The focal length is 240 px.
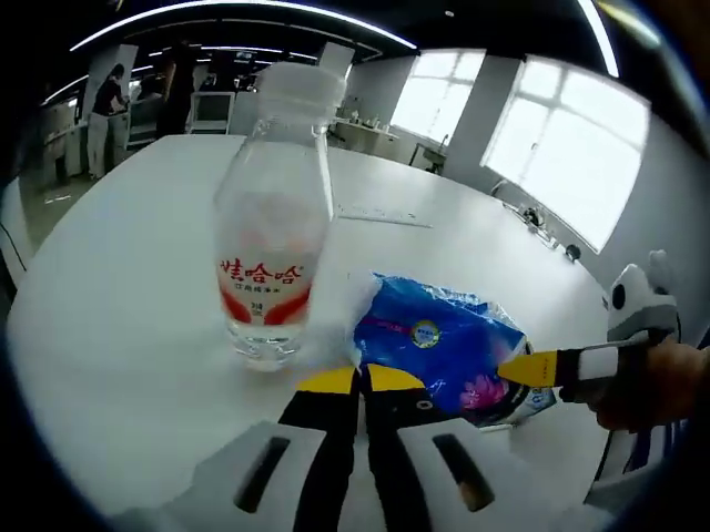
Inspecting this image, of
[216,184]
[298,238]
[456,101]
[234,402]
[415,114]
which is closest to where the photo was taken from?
[298,238]

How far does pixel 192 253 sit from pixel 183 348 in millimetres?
118

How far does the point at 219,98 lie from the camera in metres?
1.416

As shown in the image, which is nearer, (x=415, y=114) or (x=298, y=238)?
(x=298, y=238)

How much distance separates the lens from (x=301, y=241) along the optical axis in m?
0.089

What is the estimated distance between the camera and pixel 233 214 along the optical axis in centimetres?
7.6

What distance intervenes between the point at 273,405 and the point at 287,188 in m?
0.137

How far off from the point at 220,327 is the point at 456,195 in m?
0.912

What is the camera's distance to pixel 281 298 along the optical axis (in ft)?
0.328

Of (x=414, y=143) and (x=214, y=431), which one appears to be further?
(x=414, y=143)

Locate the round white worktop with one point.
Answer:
(121, 276)

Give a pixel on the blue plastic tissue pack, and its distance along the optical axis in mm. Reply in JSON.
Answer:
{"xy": [440, 349], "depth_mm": 135}

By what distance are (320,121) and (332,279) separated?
192mm

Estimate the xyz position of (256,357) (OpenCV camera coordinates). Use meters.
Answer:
(-0.069, 0.062, 0.134)

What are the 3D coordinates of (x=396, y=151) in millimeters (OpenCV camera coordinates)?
(540, -1739, 3312)

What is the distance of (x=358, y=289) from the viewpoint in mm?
252

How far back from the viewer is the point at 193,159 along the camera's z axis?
0.412 metres

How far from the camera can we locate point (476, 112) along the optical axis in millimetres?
2300

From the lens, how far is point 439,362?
0.437ft
